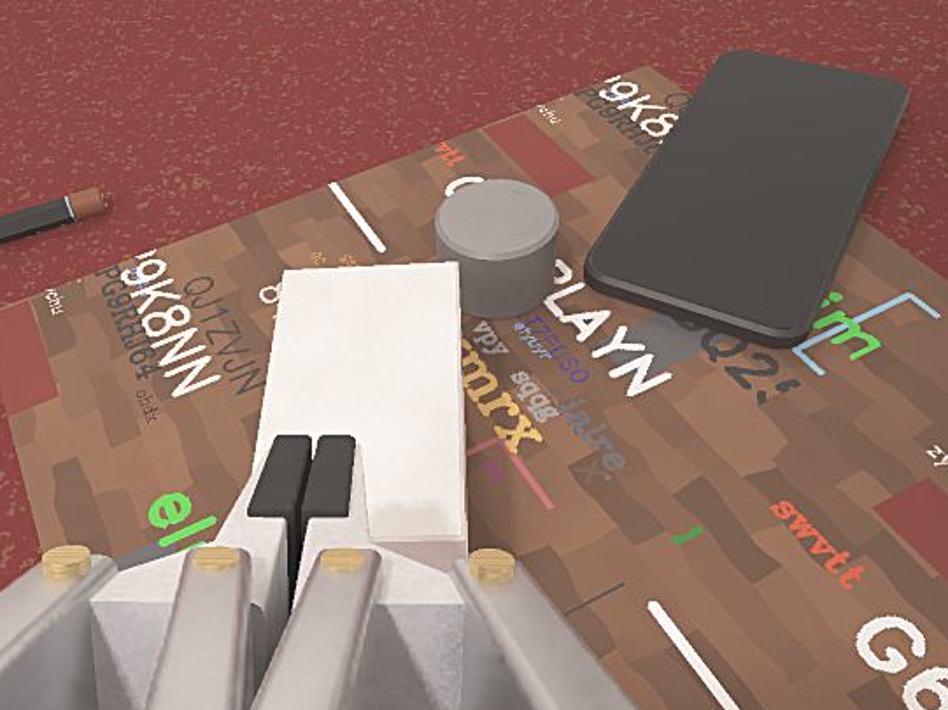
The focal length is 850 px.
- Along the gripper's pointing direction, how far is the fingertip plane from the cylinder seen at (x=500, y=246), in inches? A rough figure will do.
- 5 in forward.
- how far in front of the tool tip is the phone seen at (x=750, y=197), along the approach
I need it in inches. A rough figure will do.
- The phone seen at (x=750, y=197): 7 in.
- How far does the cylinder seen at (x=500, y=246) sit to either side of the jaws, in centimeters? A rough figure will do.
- That's 5 cm right.
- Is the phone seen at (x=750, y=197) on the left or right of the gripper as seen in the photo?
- right
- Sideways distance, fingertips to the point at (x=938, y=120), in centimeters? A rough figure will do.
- 22 cm right to line up with the point at (x=938, y=120).
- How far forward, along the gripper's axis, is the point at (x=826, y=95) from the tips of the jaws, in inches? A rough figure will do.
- The point at (x=826, y=95) is 9 in ahead.
